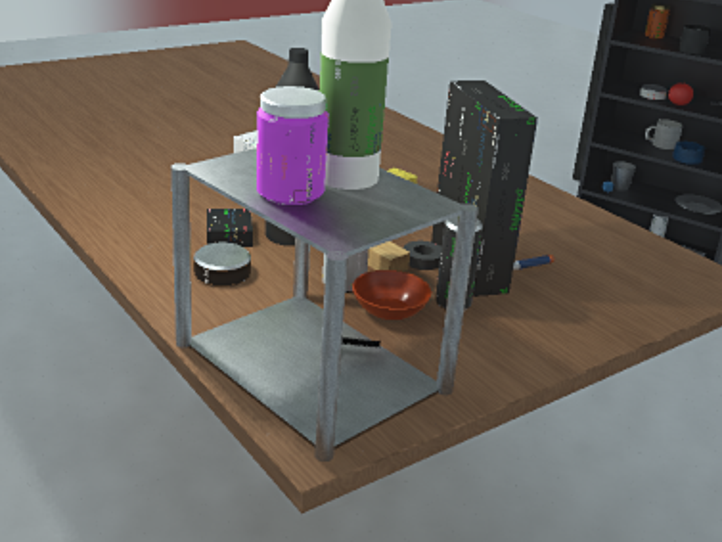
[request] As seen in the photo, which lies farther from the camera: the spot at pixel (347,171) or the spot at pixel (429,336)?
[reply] spot at pixel (429,336)
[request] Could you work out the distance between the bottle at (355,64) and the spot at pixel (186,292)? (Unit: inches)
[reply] 14.6
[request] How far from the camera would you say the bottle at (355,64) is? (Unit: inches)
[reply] 37.7
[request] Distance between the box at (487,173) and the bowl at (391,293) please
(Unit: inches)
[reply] 8.8
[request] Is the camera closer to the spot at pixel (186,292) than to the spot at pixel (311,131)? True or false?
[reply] false
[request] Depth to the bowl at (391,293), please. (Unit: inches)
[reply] 51.7
